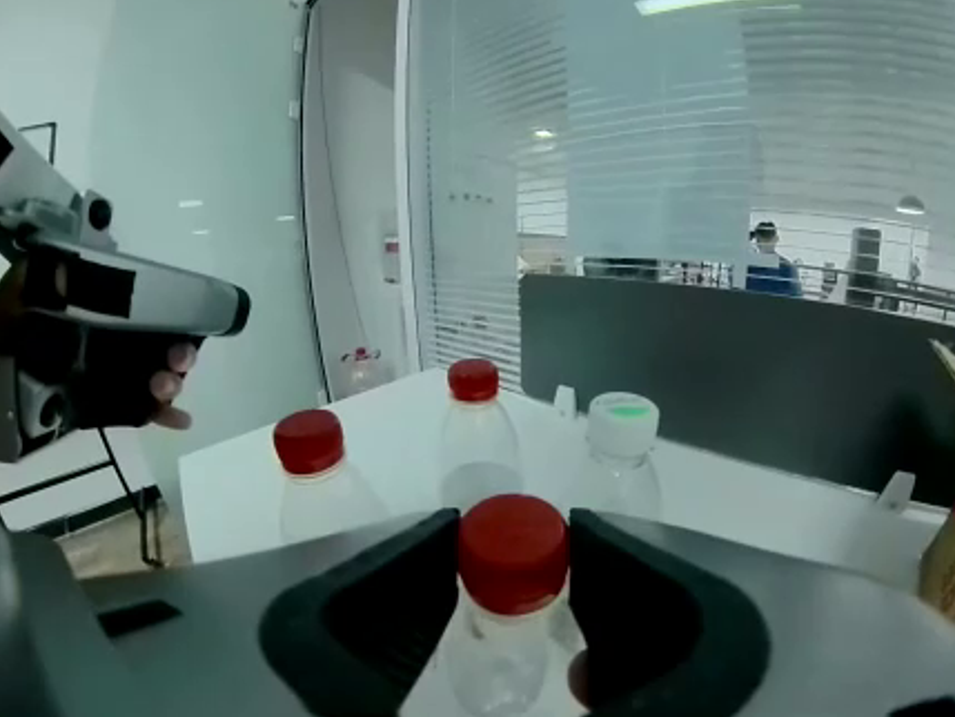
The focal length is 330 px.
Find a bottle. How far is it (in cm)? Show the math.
Pixel: (479, 464)
Edges: (442, 437), (515, 430)
Apparent size = sqrt((515 - 442)**2 + (437 - 430)**2) = 73 px
Physical size ~ 4.8 cm
Depth = focal length * physical size / apparent size = 330 * 4.8 / 73 = 21.7 cm
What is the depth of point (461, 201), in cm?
74.4
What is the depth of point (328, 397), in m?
1.636
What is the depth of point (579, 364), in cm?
56.7
